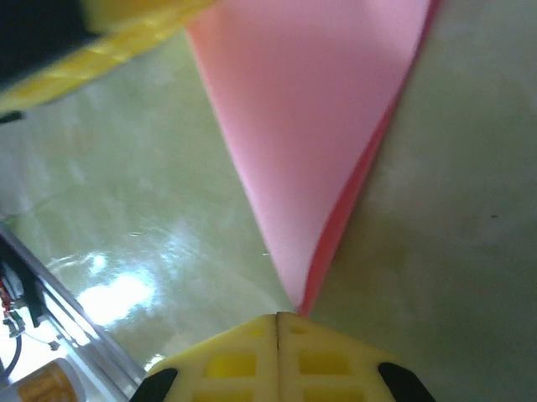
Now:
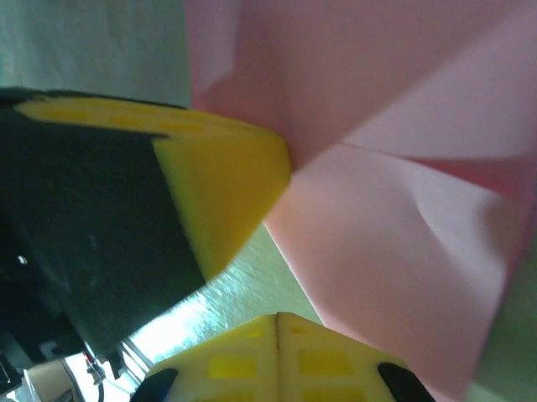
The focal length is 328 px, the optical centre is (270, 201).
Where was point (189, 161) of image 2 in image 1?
out of view
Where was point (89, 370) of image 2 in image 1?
[5, 321]
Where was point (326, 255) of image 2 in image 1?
[260, 66]
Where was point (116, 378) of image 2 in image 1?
[35, 327]
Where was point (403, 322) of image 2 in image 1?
[340, 133]
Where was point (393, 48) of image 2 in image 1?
out of view
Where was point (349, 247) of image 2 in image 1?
[285, 44]
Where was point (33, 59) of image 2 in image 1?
out of view
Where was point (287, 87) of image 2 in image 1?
out of view
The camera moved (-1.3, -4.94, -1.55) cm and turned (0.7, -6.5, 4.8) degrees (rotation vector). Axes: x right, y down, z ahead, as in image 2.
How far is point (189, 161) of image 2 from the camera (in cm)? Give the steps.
Match in image 1: out of view, so can't triangulate
Depth by eye ~ 6.4 cm
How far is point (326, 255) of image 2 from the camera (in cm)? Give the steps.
Match in image 1: (260, 66)
Lens distortion: small
With the camera's turn undone = (260, 66) rotated by (-0.7, 6.5, -4.8) degrees = (286, 70)
Disparity in y = 70 - 255 = -185 px
Pixels from centre = 70 - 201 = -131 px
Depth = (focal length * move down - pixels from centre * move ahead) / disparity = (328 * (-4.94) - (-131) * (-1.55)) / (-185) = (-1620.32 - 203.05) / (-185) = -1823.37 / (-185) = 9.9 cm
